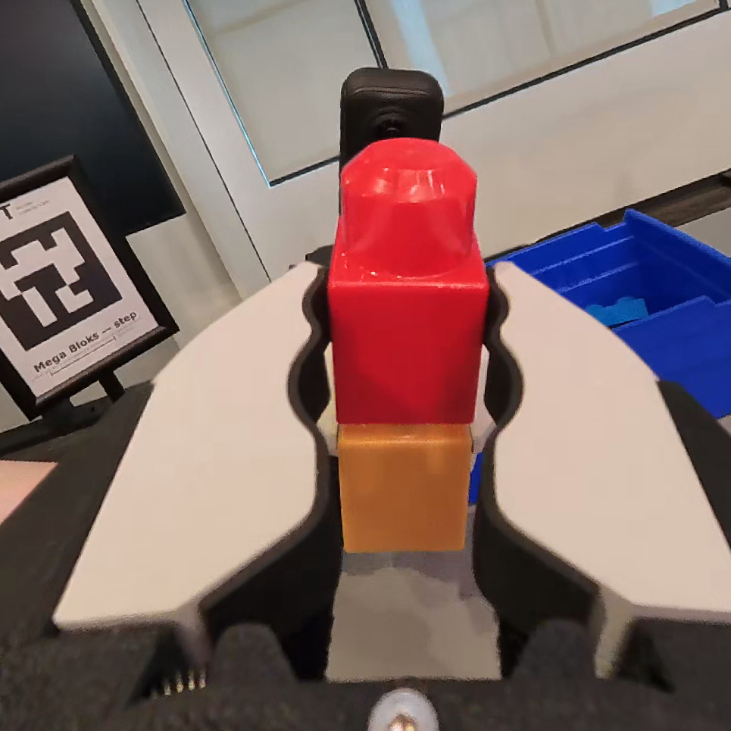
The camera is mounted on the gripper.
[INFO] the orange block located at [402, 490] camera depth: 14.3 centimeters
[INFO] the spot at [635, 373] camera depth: 9.3 centimeters
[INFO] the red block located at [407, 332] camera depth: 12.1 centimeters
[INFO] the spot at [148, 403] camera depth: 9.4 centimeters
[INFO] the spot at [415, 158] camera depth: 11.2 centimeters
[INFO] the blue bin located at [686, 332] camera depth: 37.7 centimeters
